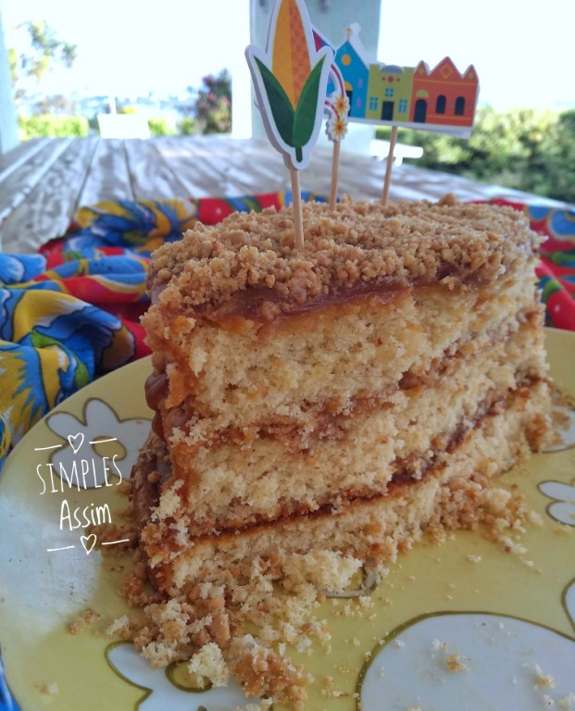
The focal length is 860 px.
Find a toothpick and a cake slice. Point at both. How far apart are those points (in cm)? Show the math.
Toothpick: at (297, 208), depth ~ 24.6 cm
Cake slice: at (336, 389), depth ~ 25.4 cm
Difference across the image ~ 5.3 cm
Depth difference = 25.4 - 24.6 = 0.8 cm
Straight-line distance = sqrt(difference across the image**2 + depth difference**2) = sqrt(5.3**2 + 0.8**2) = 5.4 cm
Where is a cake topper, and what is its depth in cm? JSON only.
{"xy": [404, 93], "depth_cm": 28.5}
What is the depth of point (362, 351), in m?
0.25
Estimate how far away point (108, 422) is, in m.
0.30
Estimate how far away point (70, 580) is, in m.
0.24
